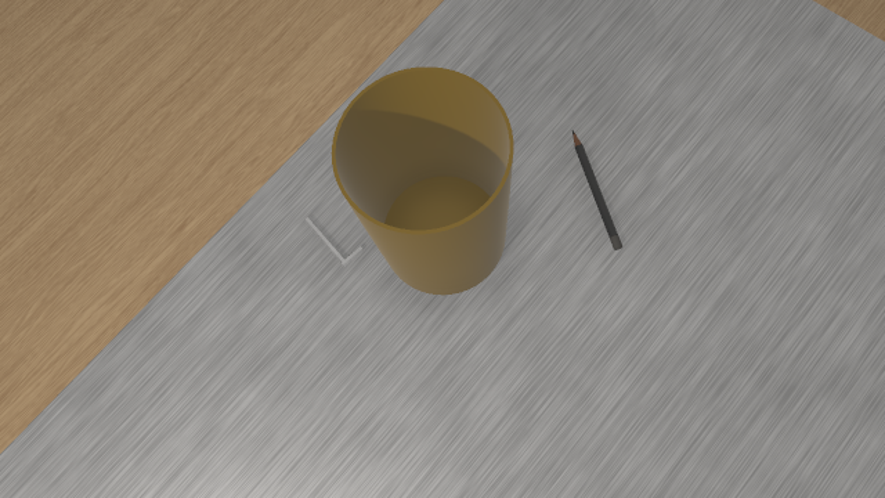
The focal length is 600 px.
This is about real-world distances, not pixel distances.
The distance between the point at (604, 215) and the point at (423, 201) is 180 mm.
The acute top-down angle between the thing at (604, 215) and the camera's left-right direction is 74°.
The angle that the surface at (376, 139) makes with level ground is 90°.
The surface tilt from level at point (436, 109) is 90°.
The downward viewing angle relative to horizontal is 73°.
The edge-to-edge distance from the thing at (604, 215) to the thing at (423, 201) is 92 mm.
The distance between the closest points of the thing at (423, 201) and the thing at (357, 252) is 19 mm.
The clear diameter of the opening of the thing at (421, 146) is 120 mm.
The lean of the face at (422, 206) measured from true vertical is 90°.
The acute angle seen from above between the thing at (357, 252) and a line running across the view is 48°.
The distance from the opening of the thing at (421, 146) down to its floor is 191 mm.
